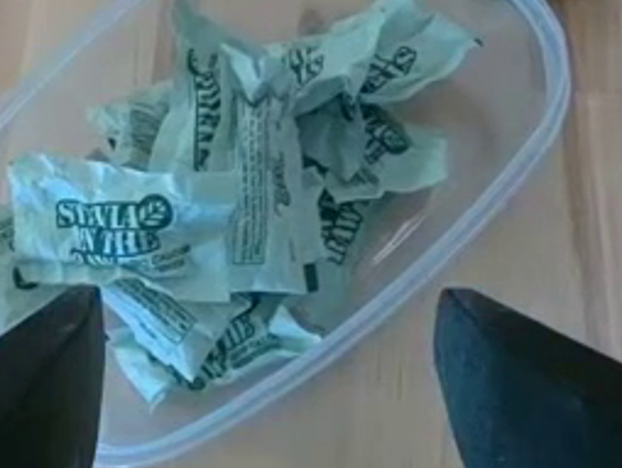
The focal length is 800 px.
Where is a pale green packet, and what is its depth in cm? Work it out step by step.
Position in the image: (113, 224)
Opposite edges: (16, 218), (226, 238)
Size in the image = √((226 − 16)² + (238 − 218)²) = 211 px
Actual size ≈ 4.9 cm
Depth = focal length × actual size ÷ size in the image = 800 × 4.9 ÷ 211 = 18.6 cm
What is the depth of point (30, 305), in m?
0.18
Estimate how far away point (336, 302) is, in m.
0.19
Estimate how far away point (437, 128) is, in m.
0.21
